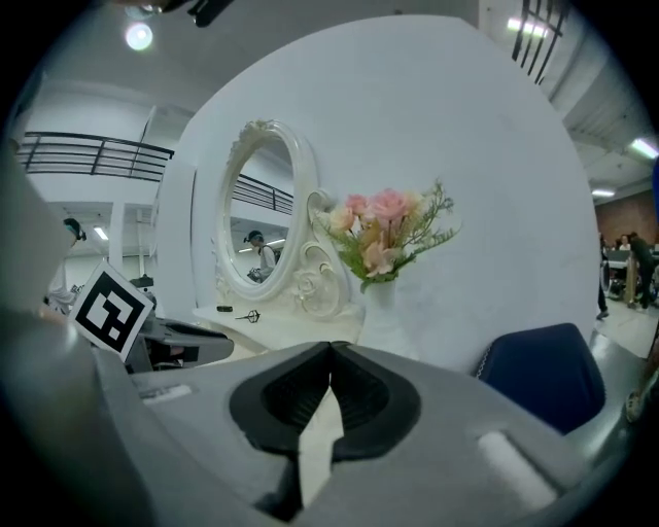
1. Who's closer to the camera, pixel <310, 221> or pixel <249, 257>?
Pixel <310, 221>
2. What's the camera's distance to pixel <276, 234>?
Roughly 512 millimeters
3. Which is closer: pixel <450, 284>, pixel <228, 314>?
Pixel <450, 284>
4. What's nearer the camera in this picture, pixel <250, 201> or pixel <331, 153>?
Pixel <331, 153>
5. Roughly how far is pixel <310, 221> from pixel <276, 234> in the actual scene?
Roughly 187 millimeters
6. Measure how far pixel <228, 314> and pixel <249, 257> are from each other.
Roughly 236 millimeters
